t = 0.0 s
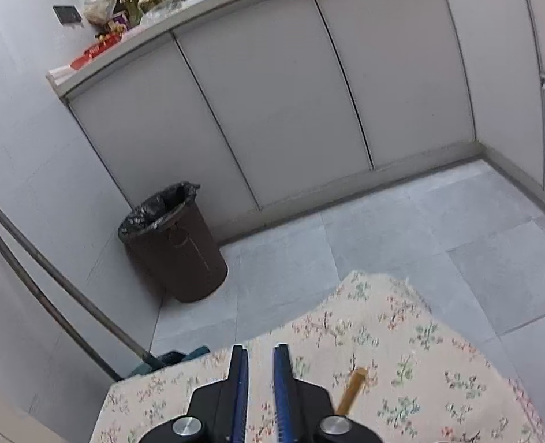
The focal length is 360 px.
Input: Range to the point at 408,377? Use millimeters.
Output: 353 millimeters.
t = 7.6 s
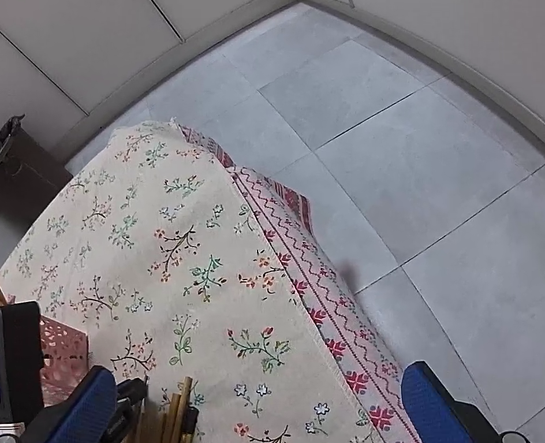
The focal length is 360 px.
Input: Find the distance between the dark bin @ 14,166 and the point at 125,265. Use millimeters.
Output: 799 millimeters.
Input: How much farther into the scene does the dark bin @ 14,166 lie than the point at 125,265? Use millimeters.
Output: 489 millimeters.
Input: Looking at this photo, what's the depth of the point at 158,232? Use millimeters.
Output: 338 millimeters.
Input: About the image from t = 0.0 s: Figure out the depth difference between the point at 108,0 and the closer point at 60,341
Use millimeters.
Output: 580 millimeters.
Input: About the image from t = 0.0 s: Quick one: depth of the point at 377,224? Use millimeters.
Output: 1054 millimeters.
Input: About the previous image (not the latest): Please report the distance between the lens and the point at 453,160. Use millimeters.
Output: 1134 millimeters.
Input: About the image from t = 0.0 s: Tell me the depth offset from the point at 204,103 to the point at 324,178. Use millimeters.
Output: 152 millimeters.
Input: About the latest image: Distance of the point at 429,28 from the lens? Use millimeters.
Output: 582 millimeters.
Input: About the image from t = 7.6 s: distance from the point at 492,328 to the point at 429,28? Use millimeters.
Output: 558 millimeters.
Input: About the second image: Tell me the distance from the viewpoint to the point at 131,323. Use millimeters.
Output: 310 millimeters.
